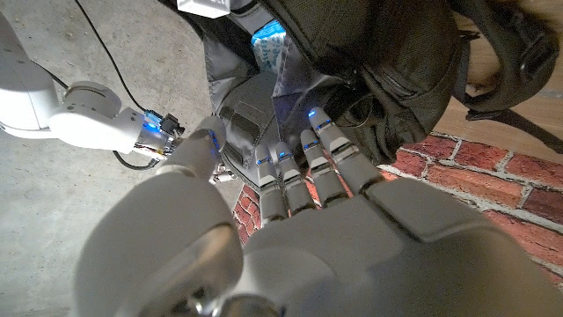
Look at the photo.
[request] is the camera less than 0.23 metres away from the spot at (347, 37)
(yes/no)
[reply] yes
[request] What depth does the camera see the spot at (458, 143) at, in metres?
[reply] about 0.531 metres
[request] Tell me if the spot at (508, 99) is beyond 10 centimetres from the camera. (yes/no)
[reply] yes
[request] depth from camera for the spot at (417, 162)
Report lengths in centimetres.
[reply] about 58.8 centimetres
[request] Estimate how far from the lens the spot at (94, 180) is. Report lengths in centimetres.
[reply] about 83.7 centimetres
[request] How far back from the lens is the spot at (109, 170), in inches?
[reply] about 33.6 inches
